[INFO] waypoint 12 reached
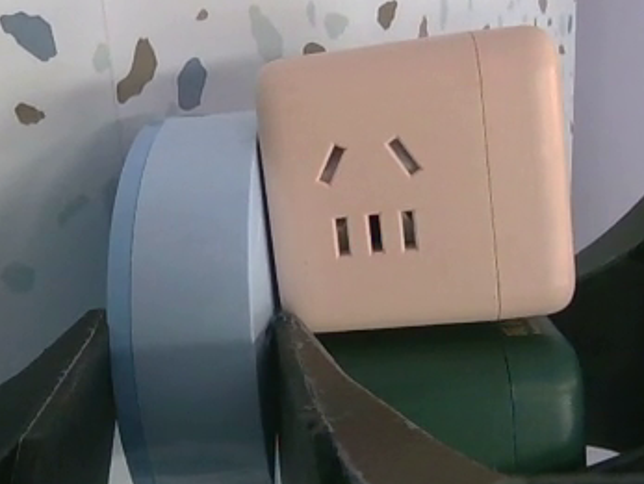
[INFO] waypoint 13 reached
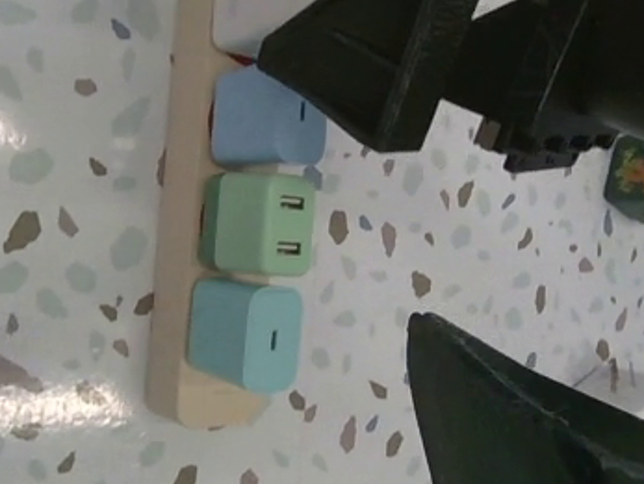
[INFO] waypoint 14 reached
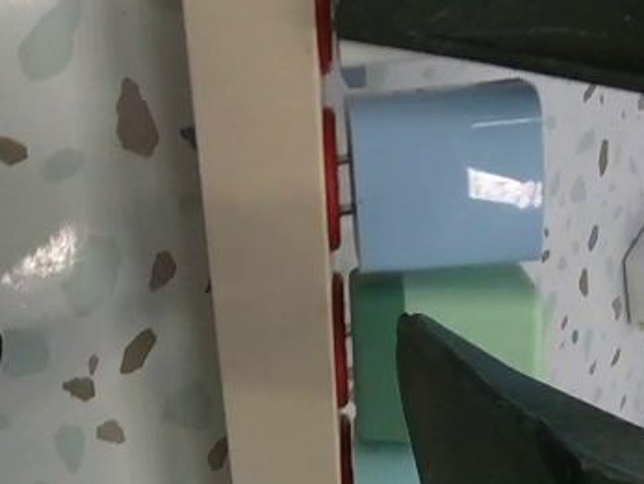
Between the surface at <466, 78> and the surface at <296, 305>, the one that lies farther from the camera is the surface at <466, 78>.
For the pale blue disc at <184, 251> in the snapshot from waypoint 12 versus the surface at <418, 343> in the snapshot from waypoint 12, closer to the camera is the pale blue disc at <184, 251> in the snapshot from waypoint 12.
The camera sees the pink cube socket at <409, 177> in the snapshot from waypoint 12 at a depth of 0.139 metres.
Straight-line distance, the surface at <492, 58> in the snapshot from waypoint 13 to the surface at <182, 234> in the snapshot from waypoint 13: 0.152 metres.
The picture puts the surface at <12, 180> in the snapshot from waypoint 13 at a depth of 0.286 metres.
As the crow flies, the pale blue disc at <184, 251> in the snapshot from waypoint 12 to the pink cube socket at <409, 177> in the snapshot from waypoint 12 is 0.044 metres.
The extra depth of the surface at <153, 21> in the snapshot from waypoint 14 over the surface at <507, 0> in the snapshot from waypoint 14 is 0.042 metres.
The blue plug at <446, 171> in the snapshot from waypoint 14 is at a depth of 0.162 metres.
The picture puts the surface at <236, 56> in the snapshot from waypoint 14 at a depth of 0.150 metres.
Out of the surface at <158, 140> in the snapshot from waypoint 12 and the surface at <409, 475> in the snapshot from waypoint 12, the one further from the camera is the surface at <158, 140> in the snapshot from waypoint 12.
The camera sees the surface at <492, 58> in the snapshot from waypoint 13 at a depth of 0.233 metres.
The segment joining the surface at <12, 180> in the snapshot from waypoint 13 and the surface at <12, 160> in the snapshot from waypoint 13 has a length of 0.008 metres.
